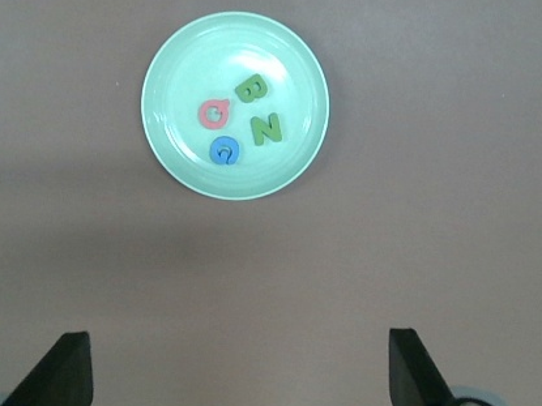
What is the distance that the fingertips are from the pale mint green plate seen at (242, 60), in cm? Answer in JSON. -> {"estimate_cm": 41.4}
